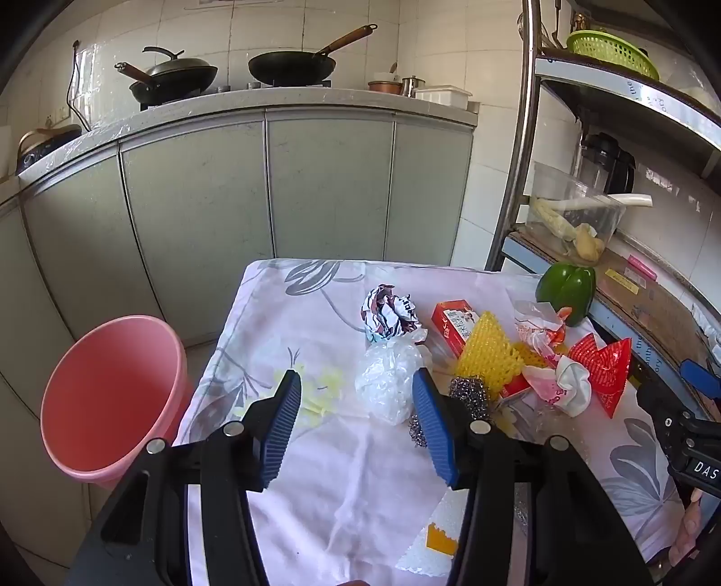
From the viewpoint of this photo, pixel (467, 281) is 37.4 cm away.
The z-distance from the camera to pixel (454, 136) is 83.8 cm.
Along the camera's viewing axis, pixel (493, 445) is 6.7 cm out.
